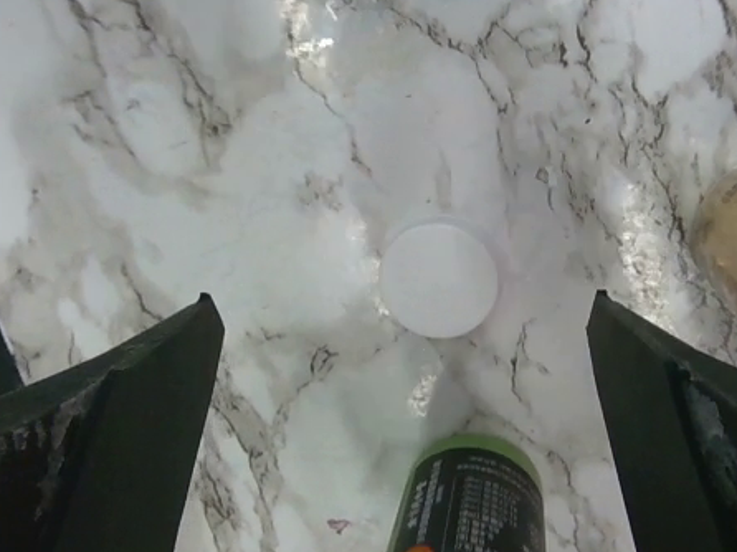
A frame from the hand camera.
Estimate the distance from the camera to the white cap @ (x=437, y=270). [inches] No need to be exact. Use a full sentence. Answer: The distance between the lens and the white cap @ (x=437, y=270) is 8 in.
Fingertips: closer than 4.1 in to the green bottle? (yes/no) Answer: Yes.
